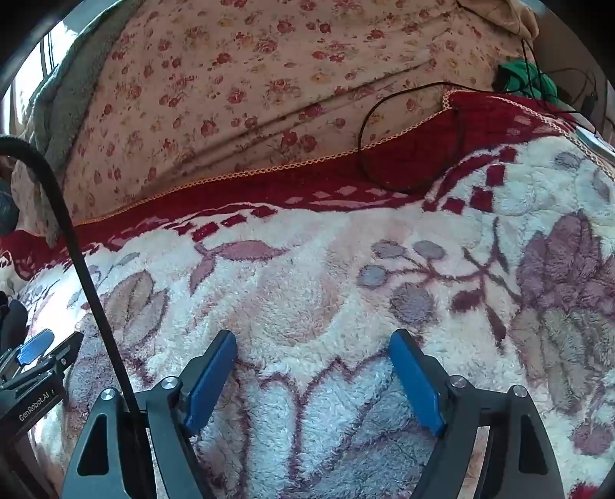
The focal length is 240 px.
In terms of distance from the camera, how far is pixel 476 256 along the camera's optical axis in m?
0.15

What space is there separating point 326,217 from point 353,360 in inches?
5.02

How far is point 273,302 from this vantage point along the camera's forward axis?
0.14m

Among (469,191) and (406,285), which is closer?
(406,285)

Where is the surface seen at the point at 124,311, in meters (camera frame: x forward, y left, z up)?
(0.138, 0.139, -0.029)

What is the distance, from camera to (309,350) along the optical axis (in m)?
0.12

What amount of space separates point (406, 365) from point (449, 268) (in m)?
0.09

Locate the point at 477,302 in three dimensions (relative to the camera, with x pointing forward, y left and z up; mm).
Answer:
(125, -109, -19)

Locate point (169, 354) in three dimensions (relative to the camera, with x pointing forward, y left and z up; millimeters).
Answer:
(113, 79, -46)

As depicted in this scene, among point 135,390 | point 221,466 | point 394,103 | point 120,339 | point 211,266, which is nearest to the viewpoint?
point 221,466

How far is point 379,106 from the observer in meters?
0.26

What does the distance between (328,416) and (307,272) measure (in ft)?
0.29

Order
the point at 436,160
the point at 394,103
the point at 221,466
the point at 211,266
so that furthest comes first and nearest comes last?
the point at 394,103 > the point at 436,160 > the point at 211,266 > the point at 221,466

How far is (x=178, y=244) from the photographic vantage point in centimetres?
19.5

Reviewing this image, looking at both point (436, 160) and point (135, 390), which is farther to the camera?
point (436, 160)

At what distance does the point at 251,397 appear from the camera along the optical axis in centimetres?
10.0

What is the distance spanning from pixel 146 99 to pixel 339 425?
0.50 metres

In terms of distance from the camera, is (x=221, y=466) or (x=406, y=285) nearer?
(x=221, y=466)

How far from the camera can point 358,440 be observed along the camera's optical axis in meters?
0.08

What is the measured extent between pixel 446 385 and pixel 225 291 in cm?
13.1

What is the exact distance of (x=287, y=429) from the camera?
0.09 meters

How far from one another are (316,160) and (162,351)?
0.929 feet

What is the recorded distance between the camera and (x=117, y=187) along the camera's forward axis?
0.30 metres
